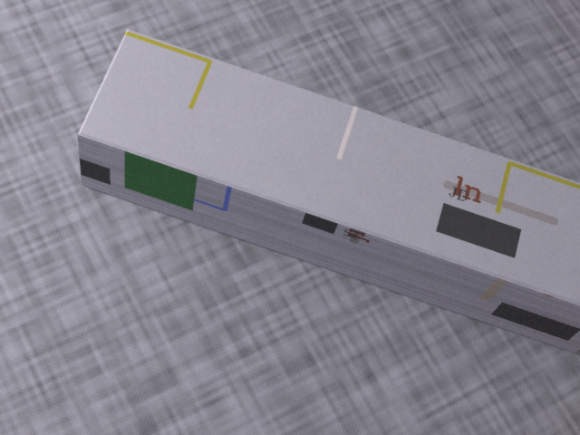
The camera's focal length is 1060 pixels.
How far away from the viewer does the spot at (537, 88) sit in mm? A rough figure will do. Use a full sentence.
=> The distance between the lens and the spot at (537, 88) is 424mm.
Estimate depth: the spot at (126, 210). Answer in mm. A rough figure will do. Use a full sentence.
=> In camera coordinates, the spot at (126, 210) has a depth of 376mm.
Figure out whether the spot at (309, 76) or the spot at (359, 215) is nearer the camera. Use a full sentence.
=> Between the spot at (309, 76) and the spot at (359, 215), the nearer to the camera turns out to be the spot at (359, 215).
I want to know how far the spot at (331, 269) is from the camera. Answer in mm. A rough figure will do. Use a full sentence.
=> The spot at (331, 269) has a depth from the camera of 376mm.
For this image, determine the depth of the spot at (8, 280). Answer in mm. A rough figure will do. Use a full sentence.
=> The distance between the lens and the spot at (8, 280) is 359mm.
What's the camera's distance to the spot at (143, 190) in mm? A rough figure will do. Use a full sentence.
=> The depth of the spot at (143, 190) is 366mm.
